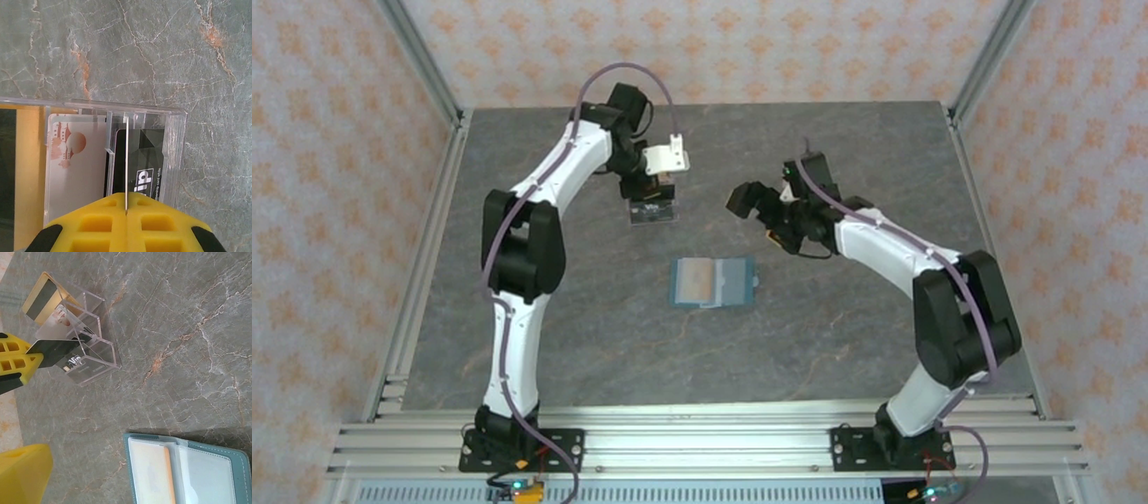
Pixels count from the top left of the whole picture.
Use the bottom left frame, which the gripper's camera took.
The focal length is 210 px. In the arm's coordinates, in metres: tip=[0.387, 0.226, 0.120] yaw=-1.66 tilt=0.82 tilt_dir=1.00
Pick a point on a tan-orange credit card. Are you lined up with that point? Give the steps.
Tan-orange credit card: pixel (151, 475)
Where the gripper would land, going straight down: (238, 409)
Error right in the picture ≈ -0.085 m
Error up in the picture ≈ -0.089 m
Picture right, in the arm's axes = (cos(yaw), sin(yaw)) = (cos(-1.66), sin(-1.66)) = (-0.089, -0.996)
Picture up, in the arm's axes = (-sin(yaw), cos(yaw)) = (0.996, -0.089)
Move = error right * picture right + error up * picture up = -0.085 * (-0.089, -0.996) + (-0.089) * (0.996, -0.089) = (-0.081, 0.093) m
New position = tip + move = (0.387, 0.226) + (-0.081, 0.093) = (0.306, 0.319) m
Distance to move = sqrt((-0.081)^2 + 0.093^2) = 0.123 m
Lined up (within 0.02 m)? 0.123 >= 0.02, so no
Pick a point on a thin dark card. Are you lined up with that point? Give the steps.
Thin dark card: pixel (57, 348)
Where the gripper would land, going straight down: (238, 409)
Error right in the picture ≈ -0.185 m
Error up in the picture ≈ 0.052 m
Picture right, in the arm's axes = (cos(yaw), sin(yaw)) = (cos(-1.66), sin(-1.66)) = (-0.089, -0.996)
Picture up, in the arm's axes = (-sin(yaw), cos(yaw)) = (0.996, -0.089)
Move = error right * picture right + error up * picture up = -0.185 * (-0.089, -0.996) + 0.052 * (0.996, -0.089) = (0.068, 0.180) m
New position = tip + move = (0.387, 0.226) + (0.068, 0.180) = (0.455, 0.406) m
Distance to move = sqrt(0.068^2 + 0.180^2) = 0.192 m
Lined up (within 0.02 m)? 0.192 >= 0.02, so no
